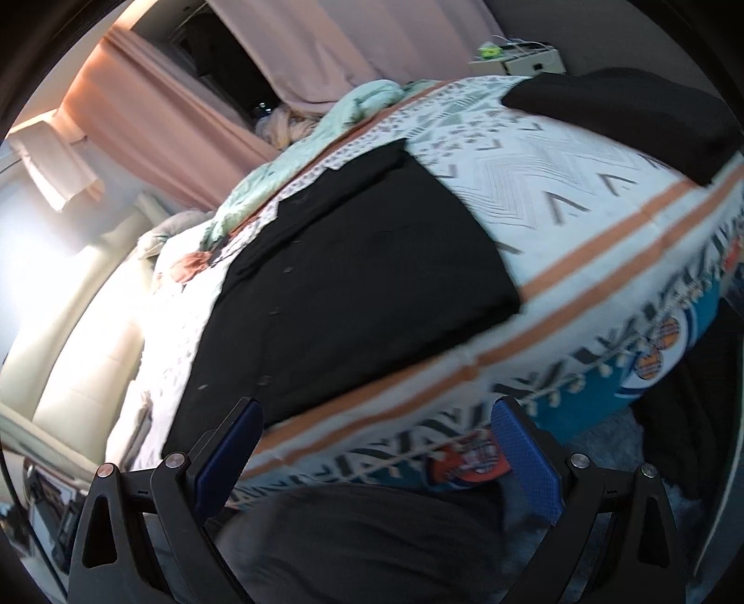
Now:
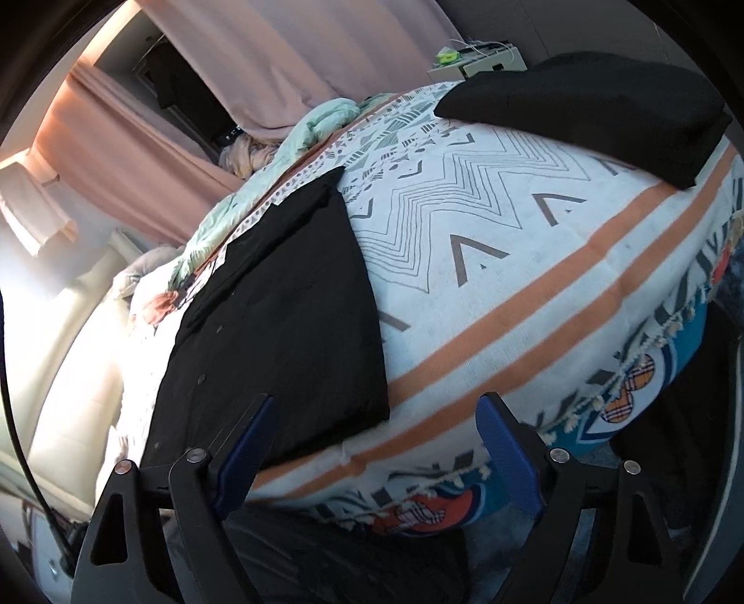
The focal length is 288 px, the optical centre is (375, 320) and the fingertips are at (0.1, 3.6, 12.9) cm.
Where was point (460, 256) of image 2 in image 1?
[556, 206]
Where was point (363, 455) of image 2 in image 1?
[488, 354]
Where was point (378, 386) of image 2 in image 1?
[504, 293]
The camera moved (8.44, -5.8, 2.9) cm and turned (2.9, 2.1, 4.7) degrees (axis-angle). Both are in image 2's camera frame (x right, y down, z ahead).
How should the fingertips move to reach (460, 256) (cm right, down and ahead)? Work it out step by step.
In image 1: (556, 206)
Lens distortion: too large to triangulate
Depth ≈ 19.0 cm
Right of the camera ≈ 5.9 cm
Down from the camera ≈ -4.5 cm
From the fingertips = (right, down, depth) − fingertips = (5.9, -4.5, 19.0) − (0.1, 3.6, 12.9) = (5.8, -8.1, 6.1) cm
Between the fingers? no
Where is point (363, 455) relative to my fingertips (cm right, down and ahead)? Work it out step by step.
In image 1: (488, 354)
Lens distortion: small
Corrected for the turn = (488, 354) rotated by (-2.9, -2.1, -4.7) degrees = (480, 359)
Shift in x = 480 − 363 = 117 px
Pixels from centre = 480 − 375 = 105 px
Depth = (focal length × move right − pixels from centre × move ahead) ÷ shift = (288 × 8.44 − 105 × 2.9) ÷ 117 = (2430.72 − 304.5) ÷ 117 = 2126.22 ÷ 117 = 18.2 cm
Right of the camera ≈ -0.8 cm
Down from the camera ≈ 9.2 cm
From the fingertips = (right, down, depth) − fingertips = (-0.8, 9.2, 18.2) − (0.1, 3.6, 12.9) = (-0.9, 5.6, 5.3) cm
Between the fingers? no
